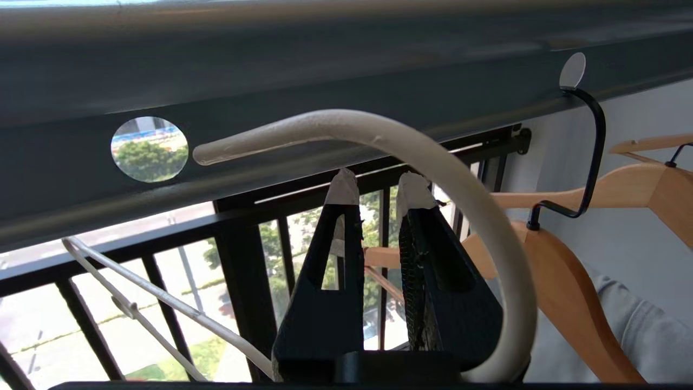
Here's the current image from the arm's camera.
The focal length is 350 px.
* **the surface at 559,372 depth estimate:** 44.4 cm
* **distance from the surface at 569,98 to the surface at 559,372:** 40.6 cm
* **the surface at 569,98 depth from viewpoint:** 19.3 cm
